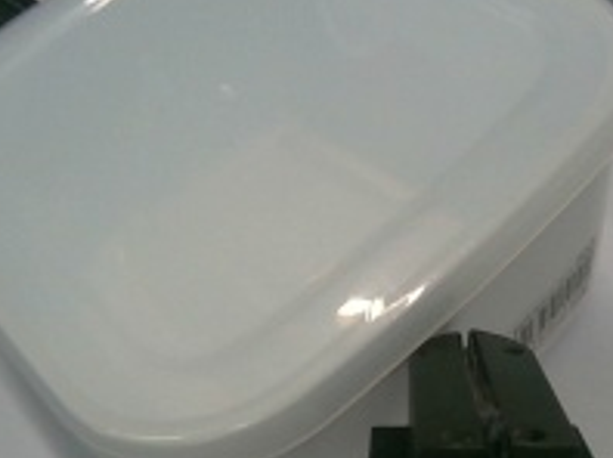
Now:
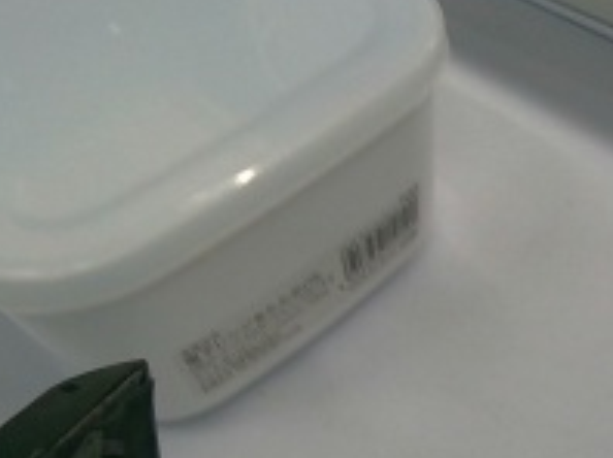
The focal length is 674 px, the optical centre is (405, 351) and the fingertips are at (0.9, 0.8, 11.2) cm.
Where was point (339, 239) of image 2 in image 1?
[516, 319]
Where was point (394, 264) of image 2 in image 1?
[561, 328]
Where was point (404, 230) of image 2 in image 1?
[575, 290]
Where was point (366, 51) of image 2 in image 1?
[547, 92]
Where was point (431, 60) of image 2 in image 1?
out of view
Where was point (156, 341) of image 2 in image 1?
out of view
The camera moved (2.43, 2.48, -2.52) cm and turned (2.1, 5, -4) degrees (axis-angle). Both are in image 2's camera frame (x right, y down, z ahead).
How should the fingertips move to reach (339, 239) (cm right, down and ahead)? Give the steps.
Same point in image 1: (516, 319)
Lens distortion: small
Corrected for the turn = (516, 319) rotated by (-2.1, -5, 4) degrees = (457, 350)
Disparity in x = 457 - 339 = 118 px
Pixels from centre = 457 - 405 = 52 px
Depth = (focal length * move right - pixels from centre * move ahead) / disparity = (674 * 2.43 - 52 * (-2.52)) / 118 = (1637.82 - (-131.04)) / 118 = 1768.86 / 118 = 15.0 cm
Right of the camera = (x - centre x) * depth / focal length = (339 - 405) * 15.0 / 674 = -1.5 cm
Down from the camera = (y - centre y) * depth / focal length = (239 - 351) * 15.0 / 674 = -2.5 cm
From the fingertips = (right, down, depth) - fingertips = (-1.5, -2.5, 15.0) - (0.9, 0.8, 11.2) = (-2.4, -3.3, 3.8) cm
Between the fingers? no
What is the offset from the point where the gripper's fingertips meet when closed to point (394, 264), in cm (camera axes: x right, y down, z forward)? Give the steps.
Same point in image 1: (561, 328)
Lens distortion: small
Corrected for the turn = (561, 328) rotated by (-2.1, -5, 4) degrees = (500, 362)
Disparity in x = 500 - 394 = 106 px
Pixels from centre = 500 - 405 = 95 px
Depth = (focal length * move right - pixels from centre * move ahead) / disparity = (674 * 2.43 - 95 * (-2.52)) / 106 = (1637.82 - (-239.4)) / 106 = 1877.22 / 106 = 17.7 cm
Right of the camera = (x - centre x) * depth / focal length = (394 - 405) * 17.7 / 674 = -0.3 cm
Down from the camera = (y - centre y) * depth / focal length = (264 - 351) * 17.7 / 674 = -2.3 cm
From the fingertips = (right, down, depth) - fingertips = (-0.3, -2.3, 17.7) - (0.9, 0.8, 11.2) = (-1.2, -3.1, 6.5) cm
Between the fingers? no
